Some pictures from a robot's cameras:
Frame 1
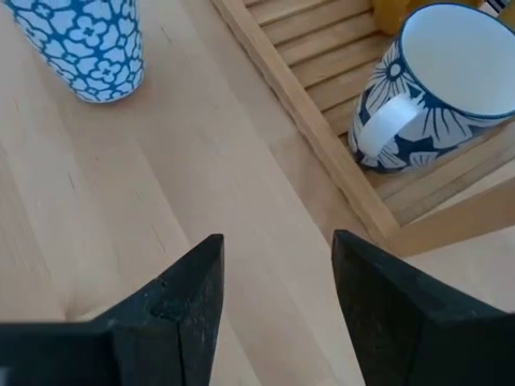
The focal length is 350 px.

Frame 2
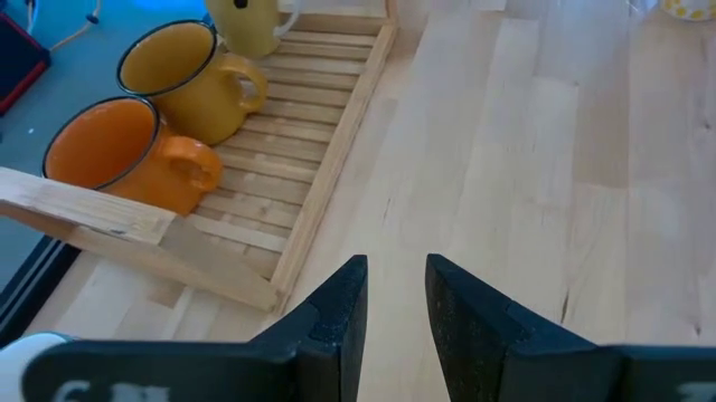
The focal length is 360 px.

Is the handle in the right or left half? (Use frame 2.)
left
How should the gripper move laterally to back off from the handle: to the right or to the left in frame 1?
left
